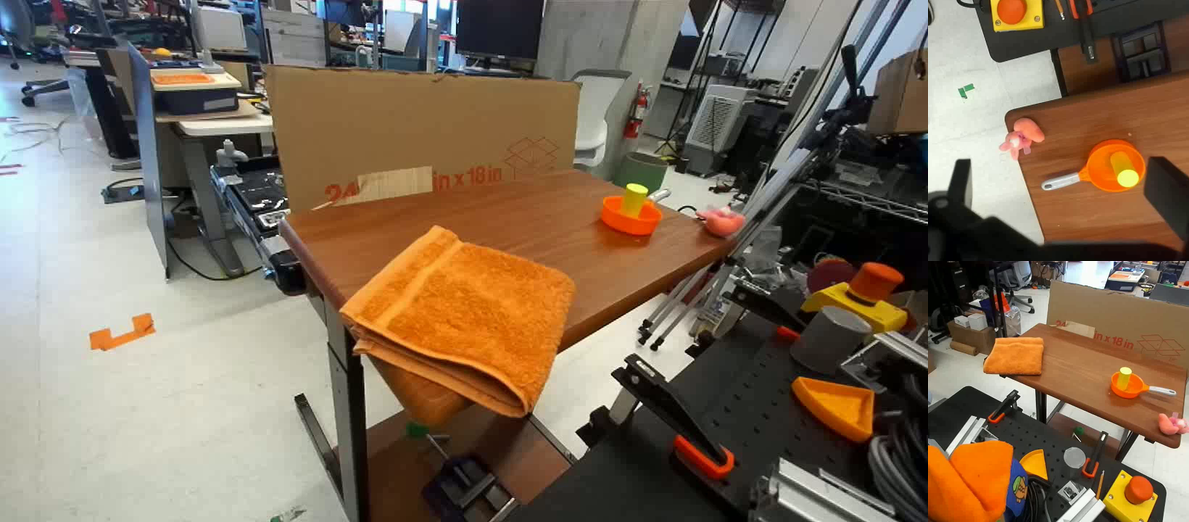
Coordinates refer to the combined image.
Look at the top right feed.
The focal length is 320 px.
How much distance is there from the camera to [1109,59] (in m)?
1.126

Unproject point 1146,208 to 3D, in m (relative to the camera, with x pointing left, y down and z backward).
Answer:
(-0.157, 0.144, -0.628)

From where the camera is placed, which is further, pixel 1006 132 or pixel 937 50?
pixel 1006 132

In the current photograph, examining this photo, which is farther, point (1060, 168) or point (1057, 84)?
point (1057, 84)

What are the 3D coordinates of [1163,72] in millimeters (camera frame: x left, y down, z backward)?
(-333, -187, -1123)

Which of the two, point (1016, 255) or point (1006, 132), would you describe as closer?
point (1016, 255)

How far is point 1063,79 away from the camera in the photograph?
1180 mm

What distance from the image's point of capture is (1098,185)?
0.552 metres

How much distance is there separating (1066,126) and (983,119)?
93.9cm

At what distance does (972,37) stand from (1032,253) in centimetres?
126.2

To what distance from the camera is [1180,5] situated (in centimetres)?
52.0

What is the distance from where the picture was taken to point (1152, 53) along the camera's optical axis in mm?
1095

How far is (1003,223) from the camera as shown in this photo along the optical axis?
0.307 ft

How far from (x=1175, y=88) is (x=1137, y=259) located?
18.42 inches

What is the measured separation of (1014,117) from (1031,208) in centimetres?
118.3

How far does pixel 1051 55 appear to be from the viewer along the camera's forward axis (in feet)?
4.067

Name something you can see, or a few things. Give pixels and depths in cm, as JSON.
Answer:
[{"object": "yellow cylinder", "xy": [1123, 170], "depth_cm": 50.8}, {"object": "bunny", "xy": [1028, 130], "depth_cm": 52.1}, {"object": "orange bowl-like pan", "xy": [1104, 184], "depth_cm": 55.9}]

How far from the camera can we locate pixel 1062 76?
117.7 cm
